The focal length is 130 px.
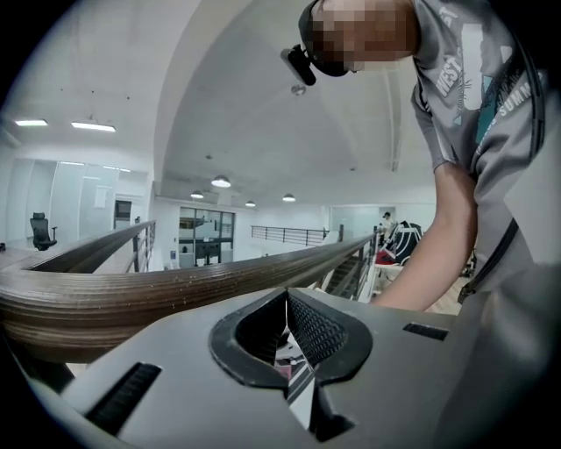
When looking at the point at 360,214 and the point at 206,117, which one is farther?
the point at 360,214

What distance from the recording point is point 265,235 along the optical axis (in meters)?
8.19

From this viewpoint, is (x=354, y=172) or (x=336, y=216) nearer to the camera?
(x=354, y=172)

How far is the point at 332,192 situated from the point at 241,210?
569.5cm

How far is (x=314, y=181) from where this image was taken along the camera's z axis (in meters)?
6.42

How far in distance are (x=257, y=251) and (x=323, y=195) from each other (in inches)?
205.30

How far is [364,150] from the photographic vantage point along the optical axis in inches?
135.64

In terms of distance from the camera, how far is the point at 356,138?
10.027 ft

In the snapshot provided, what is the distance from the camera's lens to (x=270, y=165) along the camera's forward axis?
5105mm

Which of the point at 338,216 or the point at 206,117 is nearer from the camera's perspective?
the point at 206,117

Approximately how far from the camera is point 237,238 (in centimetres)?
819.1

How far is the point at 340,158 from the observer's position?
413.4 cm

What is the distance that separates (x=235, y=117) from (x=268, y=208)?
19.633ft

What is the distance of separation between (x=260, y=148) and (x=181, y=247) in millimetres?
6860

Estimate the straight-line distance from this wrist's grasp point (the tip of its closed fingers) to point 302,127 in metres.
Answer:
3.91

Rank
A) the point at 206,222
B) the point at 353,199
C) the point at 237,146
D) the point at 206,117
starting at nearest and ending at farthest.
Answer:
1. the point at 206,117
2. the point at 237,146
3. the point at 353,199
4. the point at 206,222

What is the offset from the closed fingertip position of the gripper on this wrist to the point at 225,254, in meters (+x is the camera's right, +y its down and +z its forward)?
(-4.109, 2.099, 8.530)

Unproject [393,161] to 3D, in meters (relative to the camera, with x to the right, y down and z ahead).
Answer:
(3.712, -2.132, 3.564)

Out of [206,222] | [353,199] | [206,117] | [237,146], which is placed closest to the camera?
[206,117]

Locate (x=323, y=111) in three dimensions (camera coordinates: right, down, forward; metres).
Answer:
(0.877, -2.525, 2.401)

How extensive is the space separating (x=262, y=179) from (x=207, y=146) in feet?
10.05

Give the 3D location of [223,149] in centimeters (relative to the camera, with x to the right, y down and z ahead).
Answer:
(-215.6, -259.9, 404.1)

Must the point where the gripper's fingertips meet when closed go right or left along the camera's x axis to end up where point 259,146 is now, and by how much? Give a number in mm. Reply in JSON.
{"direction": "left", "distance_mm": 821}

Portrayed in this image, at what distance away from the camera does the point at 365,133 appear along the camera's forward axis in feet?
9.09

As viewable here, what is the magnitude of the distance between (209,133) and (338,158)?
427.3 cm

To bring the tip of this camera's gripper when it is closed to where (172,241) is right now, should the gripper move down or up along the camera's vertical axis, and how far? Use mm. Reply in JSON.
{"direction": "down", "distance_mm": 905}

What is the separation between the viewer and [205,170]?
18.096 ft
